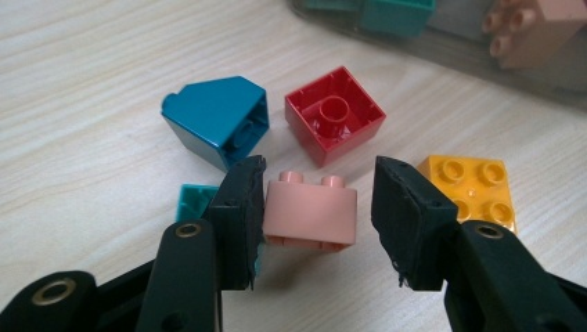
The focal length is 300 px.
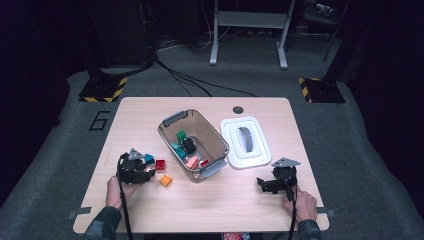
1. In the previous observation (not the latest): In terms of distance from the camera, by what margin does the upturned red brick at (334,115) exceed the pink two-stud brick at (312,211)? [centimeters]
approximately 4.9 centimetres
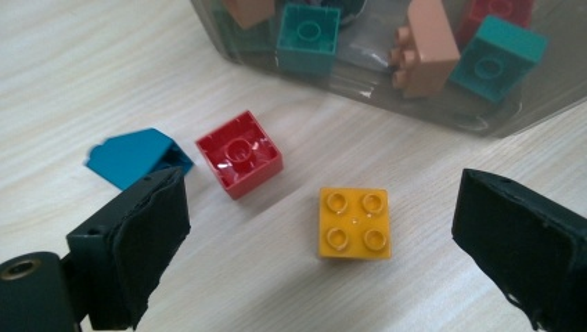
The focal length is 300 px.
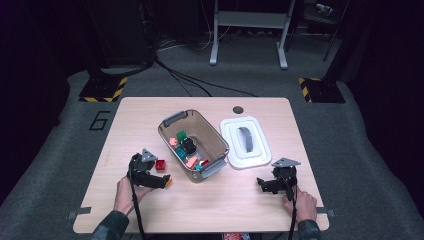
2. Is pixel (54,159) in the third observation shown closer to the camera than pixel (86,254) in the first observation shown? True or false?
false
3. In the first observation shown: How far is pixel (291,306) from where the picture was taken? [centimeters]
approximately 12.1 centimetres
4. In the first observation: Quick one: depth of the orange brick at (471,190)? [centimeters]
approximately 12.0 centimetres
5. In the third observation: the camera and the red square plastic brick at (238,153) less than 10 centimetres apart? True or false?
false
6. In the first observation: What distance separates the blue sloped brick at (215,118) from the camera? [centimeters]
approximately 11.6 centimetres
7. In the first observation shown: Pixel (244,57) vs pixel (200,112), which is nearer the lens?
pixel (200,112)
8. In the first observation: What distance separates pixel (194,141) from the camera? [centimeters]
approximately 12.2 centimetres
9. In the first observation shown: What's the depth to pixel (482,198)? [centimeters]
approximately 11.9 centimetres
